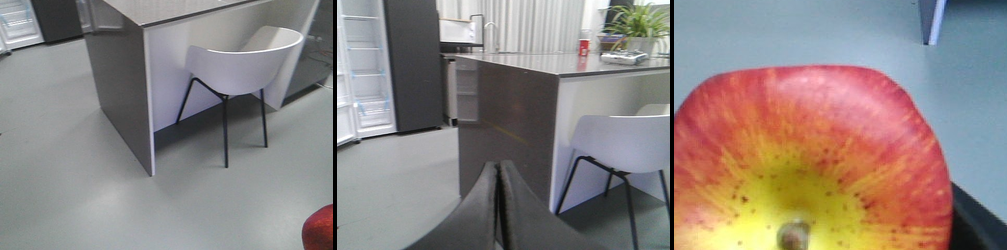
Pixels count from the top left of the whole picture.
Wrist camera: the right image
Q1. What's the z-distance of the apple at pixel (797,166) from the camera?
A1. Approximately 11.0 centimeters

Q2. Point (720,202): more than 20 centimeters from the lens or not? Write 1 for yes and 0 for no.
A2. 0

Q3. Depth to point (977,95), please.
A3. Approximately 134.9 centimeters

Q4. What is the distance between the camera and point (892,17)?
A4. Approximately 148.8 centimeters

